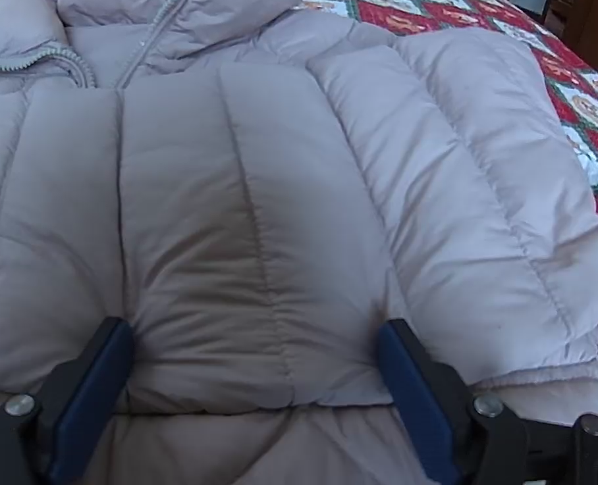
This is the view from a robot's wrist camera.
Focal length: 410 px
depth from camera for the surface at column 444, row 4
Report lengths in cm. Somewhere near 45.4 centimetres.
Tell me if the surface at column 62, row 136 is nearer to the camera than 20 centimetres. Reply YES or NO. YES
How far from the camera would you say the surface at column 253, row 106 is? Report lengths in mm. 159 millimetres or so.
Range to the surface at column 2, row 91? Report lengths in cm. The camera is 17.2 centimetres from the surface at column 2, row 91.
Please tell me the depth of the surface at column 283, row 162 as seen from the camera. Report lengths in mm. The depth is 142 millimetres.
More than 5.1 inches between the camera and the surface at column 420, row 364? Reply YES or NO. NO
